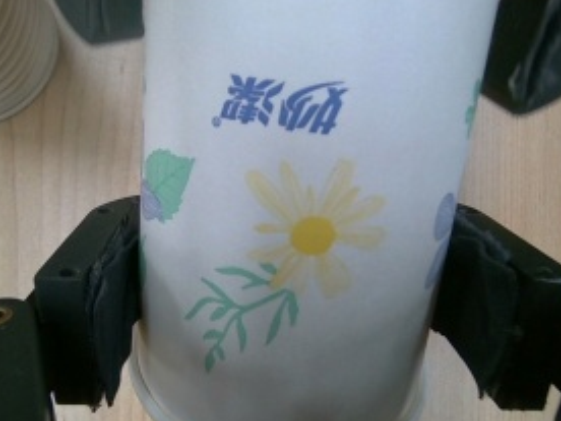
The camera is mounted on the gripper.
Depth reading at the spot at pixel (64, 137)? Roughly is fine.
~177 millimeters.

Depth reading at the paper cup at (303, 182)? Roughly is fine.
~55 millimeters.

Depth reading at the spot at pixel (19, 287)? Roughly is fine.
~169 millimeters.

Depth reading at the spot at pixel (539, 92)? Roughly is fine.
~71 millimeters.

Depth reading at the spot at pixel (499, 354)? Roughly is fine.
~69 millimeters.

